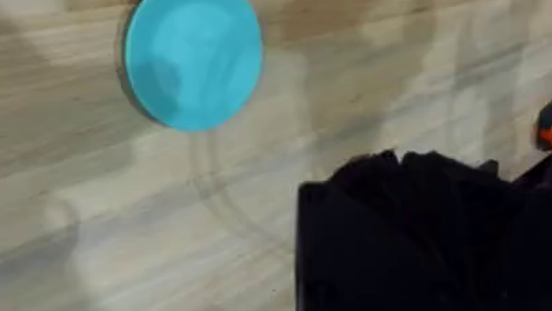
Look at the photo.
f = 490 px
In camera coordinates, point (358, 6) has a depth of 18.5in.
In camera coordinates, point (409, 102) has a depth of 22.4in.
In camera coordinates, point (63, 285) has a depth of 13.4in.
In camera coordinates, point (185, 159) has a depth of 15.1in.
